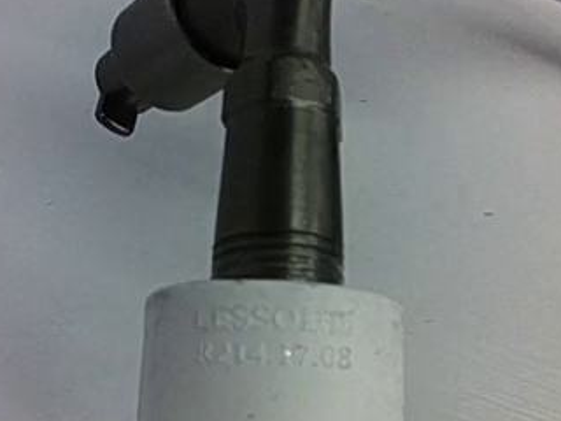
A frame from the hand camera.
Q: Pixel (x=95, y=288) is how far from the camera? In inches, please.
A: 14.7 inches
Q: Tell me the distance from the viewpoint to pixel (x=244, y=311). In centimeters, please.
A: 6.9 centimeters
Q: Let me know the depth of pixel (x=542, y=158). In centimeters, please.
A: 48.5 centimeters
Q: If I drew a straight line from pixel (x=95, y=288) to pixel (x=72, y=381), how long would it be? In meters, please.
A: 0.066 meters
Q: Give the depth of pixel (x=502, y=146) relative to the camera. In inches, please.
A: 19.3 inches
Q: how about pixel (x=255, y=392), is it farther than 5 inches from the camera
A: No
